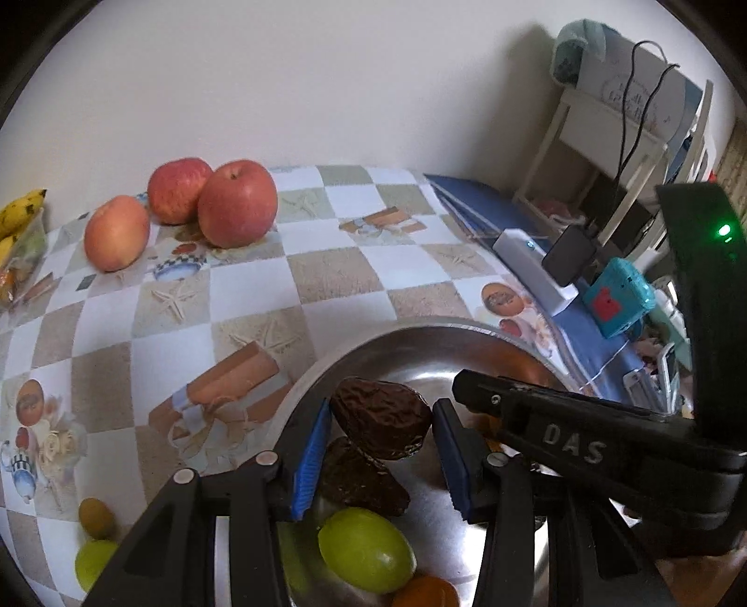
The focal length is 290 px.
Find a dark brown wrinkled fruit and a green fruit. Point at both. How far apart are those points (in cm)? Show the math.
Dark brown wrinkled fruit: pixel (385, 418), depth ~ 10.3 cm
Green fruit: pixel (362, 547), depth ~ 9.8 cm
Gap across the image ~ 6.2 cm
Depth gap = 10.3 - 9.8 = 0.5 cm
Straight-line distance = sqrt(gap across the image**2 + depth gap**2) = sqrt(6.2**2 + 0.5**2) = 6.2 cm
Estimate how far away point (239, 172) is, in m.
0.197
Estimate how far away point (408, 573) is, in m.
0.097
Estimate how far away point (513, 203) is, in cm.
46.6
